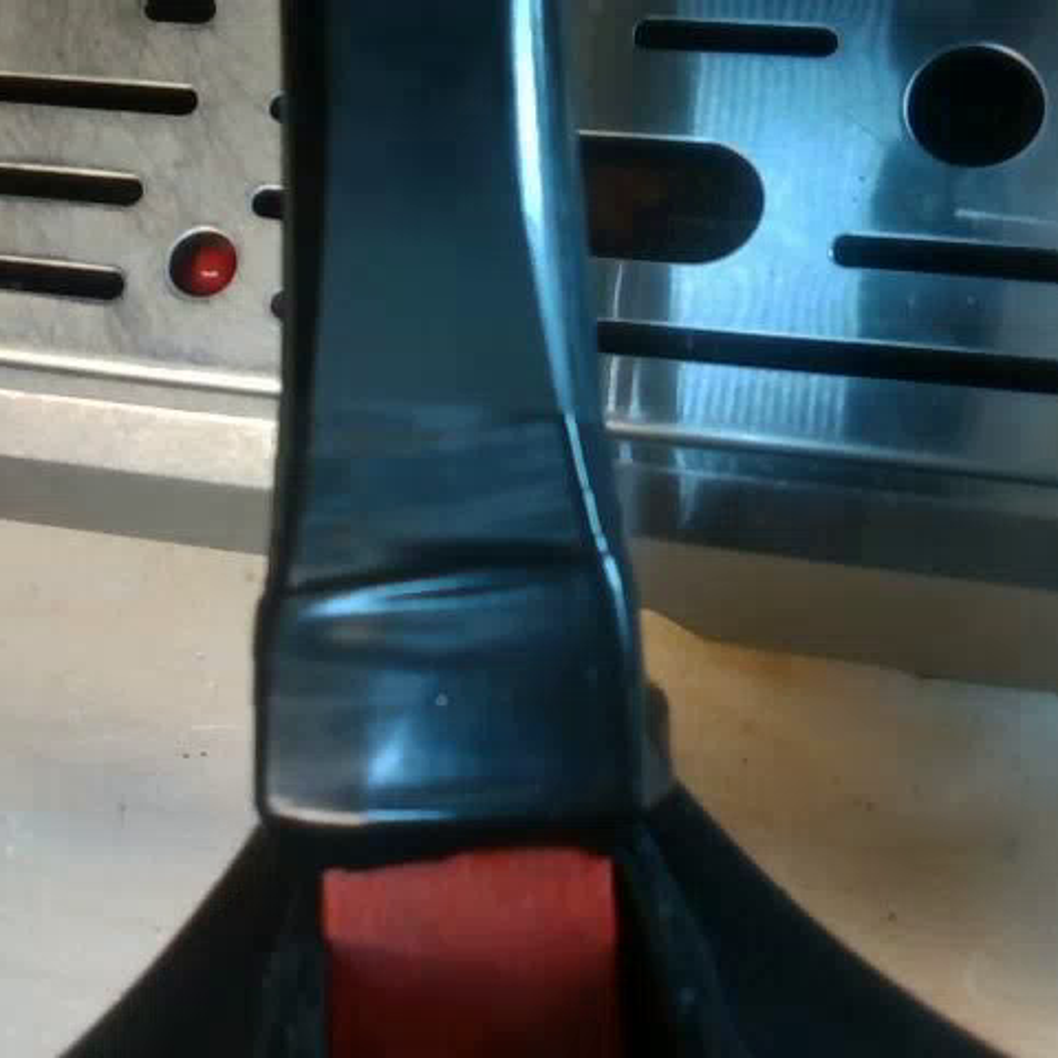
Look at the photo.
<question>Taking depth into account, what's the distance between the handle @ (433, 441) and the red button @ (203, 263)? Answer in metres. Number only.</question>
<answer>0.129</answer>
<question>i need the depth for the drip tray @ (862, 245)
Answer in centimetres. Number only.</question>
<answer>19.1</answer>
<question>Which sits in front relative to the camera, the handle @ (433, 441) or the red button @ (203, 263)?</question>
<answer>handle</answer>
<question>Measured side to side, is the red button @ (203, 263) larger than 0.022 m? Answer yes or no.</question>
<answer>No.</answer>
